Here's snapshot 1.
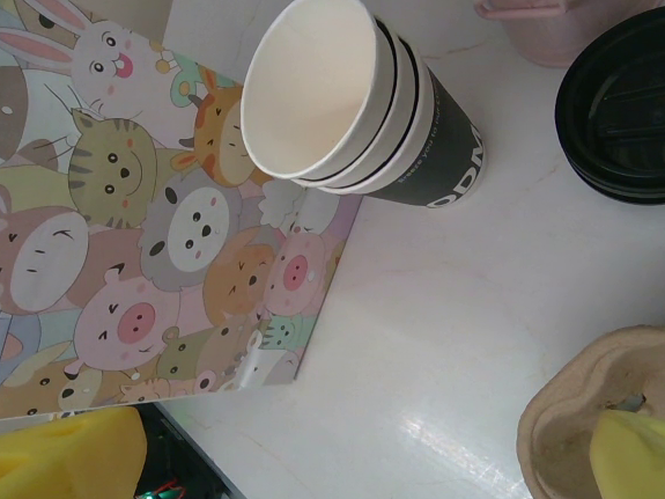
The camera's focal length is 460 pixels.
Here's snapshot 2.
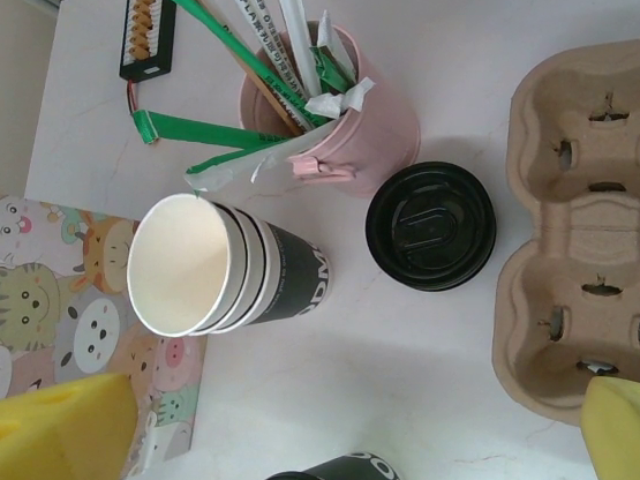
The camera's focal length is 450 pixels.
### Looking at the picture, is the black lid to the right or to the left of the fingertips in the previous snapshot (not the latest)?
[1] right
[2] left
[1] right

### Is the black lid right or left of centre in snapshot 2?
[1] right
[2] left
[1] right

